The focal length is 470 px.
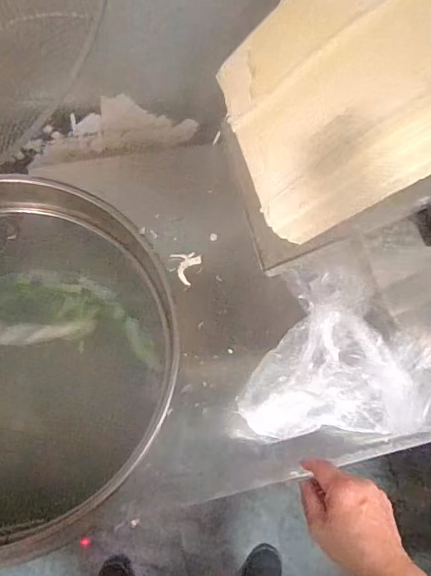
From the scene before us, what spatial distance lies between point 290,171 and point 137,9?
370mm

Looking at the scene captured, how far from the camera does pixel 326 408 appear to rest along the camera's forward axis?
1.959 feet

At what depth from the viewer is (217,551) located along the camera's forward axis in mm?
1151

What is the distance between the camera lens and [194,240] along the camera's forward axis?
2.254ft

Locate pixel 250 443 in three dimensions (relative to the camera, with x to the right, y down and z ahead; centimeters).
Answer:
(4.0, 18.7, 56.7)

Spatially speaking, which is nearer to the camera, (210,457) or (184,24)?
(210,457)

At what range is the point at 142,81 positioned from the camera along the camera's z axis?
71.7cm

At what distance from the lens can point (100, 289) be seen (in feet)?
2.923

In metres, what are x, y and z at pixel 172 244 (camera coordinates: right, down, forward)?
(-0.064, -0.059, 0.674)

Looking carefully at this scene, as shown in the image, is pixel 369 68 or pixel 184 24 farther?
pixel 184 24

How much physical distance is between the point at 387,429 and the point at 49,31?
23.13 inches

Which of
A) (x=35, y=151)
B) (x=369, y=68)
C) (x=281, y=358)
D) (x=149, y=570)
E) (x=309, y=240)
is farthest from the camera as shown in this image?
(x=149, y=570)

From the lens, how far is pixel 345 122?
1.267 ft

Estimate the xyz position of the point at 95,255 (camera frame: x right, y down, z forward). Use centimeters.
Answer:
(-23.1, -6.1, 88.5)

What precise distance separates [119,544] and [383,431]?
815 mm

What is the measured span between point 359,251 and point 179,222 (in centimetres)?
28.3

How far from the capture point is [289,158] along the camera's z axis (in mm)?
417

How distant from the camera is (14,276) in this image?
0.857 m

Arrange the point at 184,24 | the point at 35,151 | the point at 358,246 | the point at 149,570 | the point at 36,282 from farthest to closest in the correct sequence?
1. the point at 149,570
2. the point at 36,282
3. the point at 35,151
4. the point at 184,24
5. the point at 358,246

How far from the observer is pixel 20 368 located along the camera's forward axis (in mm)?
816

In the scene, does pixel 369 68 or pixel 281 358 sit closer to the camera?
pixel 369 68

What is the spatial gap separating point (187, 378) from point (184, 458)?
0.321 feet
